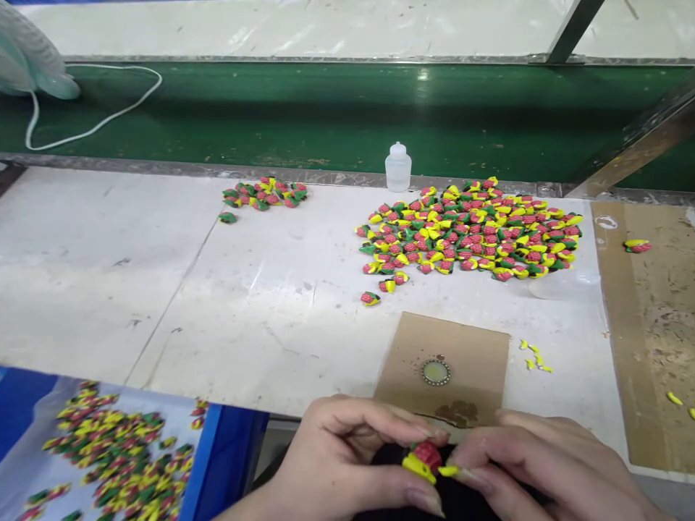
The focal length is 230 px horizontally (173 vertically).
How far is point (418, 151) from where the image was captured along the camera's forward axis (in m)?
0.38

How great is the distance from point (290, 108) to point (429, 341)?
615 mm

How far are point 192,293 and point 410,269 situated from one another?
303 millimetres

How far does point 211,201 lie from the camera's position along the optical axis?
421mm

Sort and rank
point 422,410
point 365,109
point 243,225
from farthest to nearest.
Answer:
1. point 365,109
2. point 243,225
3. point 422,410

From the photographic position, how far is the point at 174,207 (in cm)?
43.6

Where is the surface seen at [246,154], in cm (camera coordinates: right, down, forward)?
(-17.5, -25.6, 45.9)

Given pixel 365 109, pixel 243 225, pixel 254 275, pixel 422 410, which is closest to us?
pixel 422 410

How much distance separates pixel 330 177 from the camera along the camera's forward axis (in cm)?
38.7

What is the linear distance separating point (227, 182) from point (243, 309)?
0.935 feet

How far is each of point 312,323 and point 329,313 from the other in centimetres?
2.5

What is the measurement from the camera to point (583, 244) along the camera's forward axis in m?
0.25

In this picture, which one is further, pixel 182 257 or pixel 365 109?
pixel 365 109

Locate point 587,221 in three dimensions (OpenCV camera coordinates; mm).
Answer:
(332, -72, 255)

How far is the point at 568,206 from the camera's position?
268 mm

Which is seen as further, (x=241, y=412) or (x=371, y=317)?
(x=241, y=412)

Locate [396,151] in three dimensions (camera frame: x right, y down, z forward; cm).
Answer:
(6.3, -17.8, 27.5)

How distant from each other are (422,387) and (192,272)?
366mm

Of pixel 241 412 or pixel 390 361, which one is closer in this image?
pixel 390 361

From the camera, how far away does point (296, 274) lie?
33.3cm

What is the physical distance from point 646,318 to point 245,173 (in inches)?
24.84

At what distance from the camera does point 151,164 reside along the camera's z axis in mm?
490

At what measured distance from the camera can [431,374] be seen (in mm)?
227
